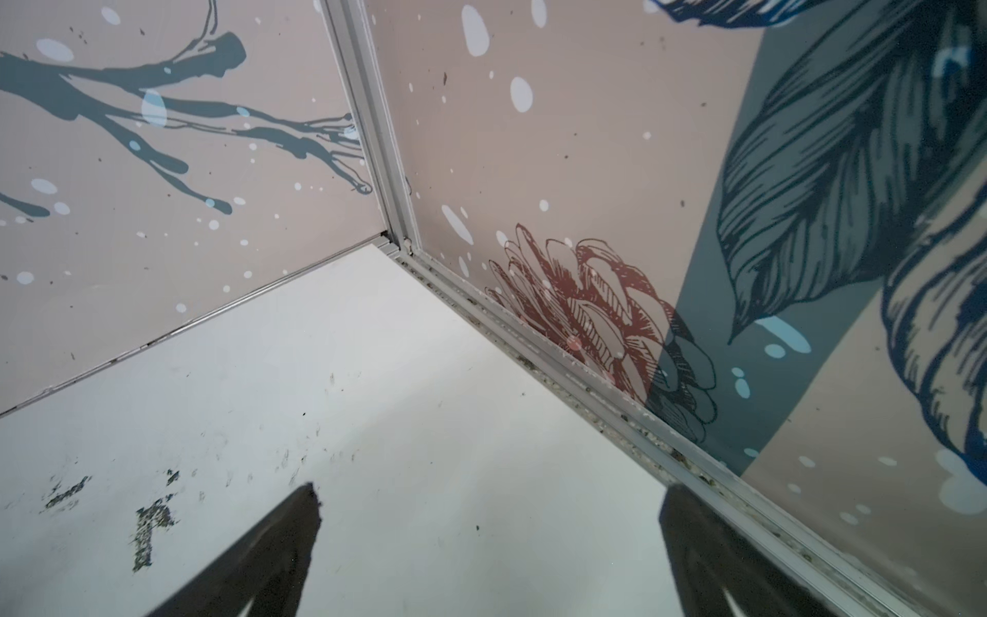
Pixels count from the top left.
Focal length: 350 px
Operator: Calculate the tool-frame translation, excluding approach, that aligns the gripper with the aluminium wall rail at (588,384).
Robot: 9.8 cm right; 14.0 cm down
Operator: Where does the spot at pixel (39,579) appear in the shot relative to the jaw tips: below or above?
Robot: below
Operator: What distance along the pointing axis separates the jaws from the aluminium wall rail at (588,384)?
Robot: 22.4 cm
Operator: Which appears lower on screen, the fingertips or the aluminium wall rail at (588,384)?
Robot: the fingertips
